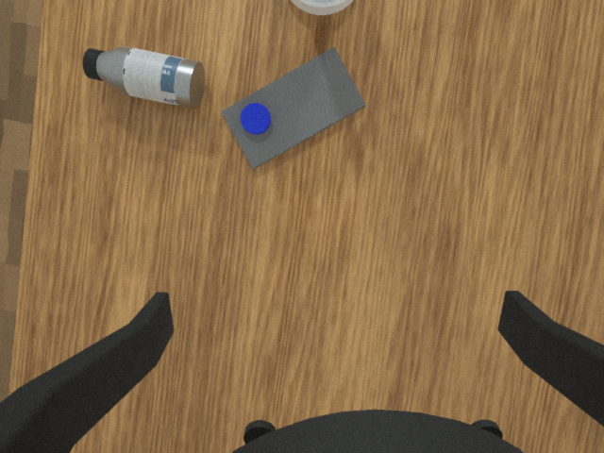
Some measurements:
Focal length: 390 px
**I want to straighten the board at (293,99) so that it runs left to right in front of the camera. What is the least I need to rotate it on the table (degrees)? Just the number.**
29

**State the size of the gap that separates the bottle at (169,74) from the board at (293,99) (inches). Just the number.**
1

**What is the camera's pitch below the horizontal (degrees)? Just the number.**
87

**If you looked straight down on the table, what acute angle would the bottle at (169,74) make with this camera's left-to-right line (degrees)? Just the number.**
12

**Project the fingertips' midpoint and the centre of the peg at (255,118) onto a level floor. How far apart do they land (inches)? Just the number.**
6

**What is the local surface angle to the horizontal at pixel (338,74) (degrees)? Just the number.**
0

